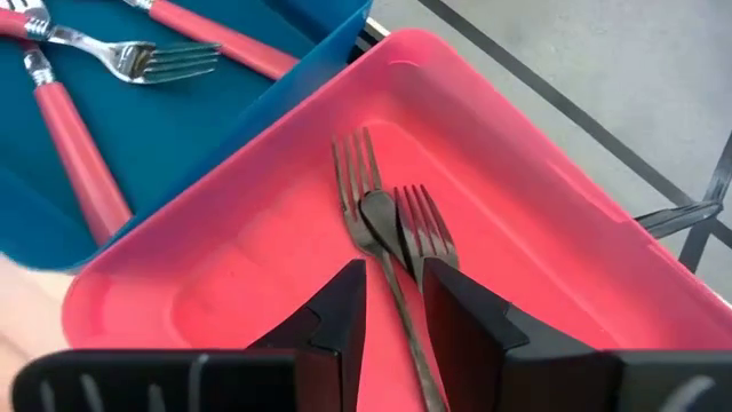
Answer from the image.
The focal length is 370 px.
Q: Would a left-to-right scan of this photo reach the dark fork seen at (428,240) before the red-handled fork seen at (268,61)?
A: No.
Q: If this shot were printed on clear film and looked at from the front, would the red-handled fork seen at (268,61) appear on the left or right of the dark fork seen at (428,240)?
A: Left.
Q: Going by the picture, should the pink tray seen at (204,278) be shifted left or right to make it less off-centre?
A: Right.
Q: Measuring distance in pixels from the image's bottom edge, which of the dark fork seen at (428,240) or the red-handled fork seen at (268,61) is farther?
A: The red-handled fork.
